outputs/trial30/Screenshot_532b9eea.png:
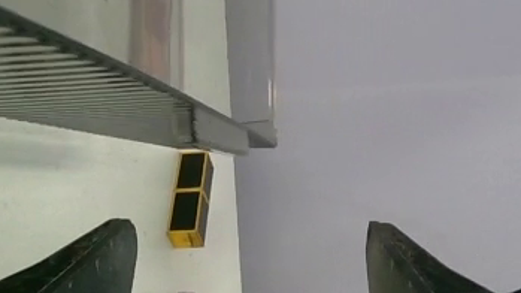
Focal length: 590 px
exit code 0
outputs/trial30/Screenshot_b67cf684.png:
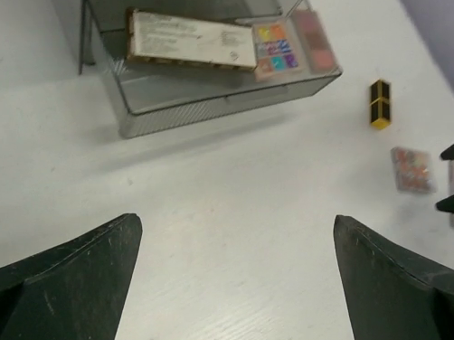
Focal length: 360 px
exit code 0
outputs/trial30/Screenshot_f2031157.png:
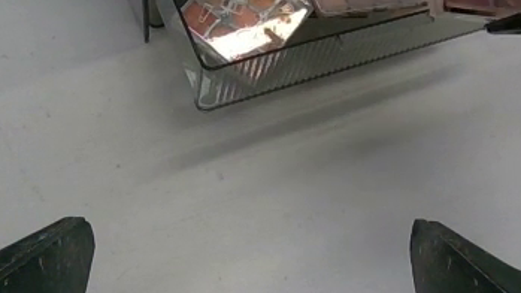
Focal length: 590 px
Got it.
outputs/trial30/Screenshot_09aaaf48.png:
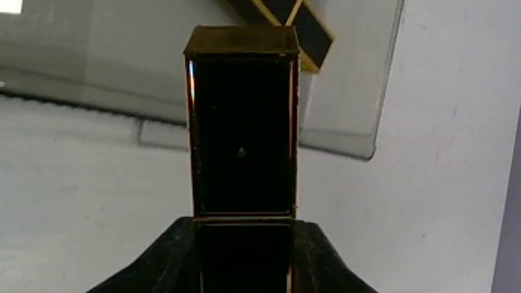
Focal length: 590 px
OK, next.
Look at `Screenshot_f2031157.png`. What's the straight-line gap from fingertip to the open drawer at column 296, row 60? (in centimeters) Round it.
23cm
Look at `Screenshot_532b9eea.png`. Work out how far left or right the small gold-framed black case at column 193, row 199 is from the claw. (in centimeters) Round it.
left by 5cm
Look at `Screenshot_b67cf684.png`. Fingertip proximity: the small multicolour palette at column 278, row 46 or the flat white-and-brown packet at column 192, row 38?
the flat white-and-brown packet
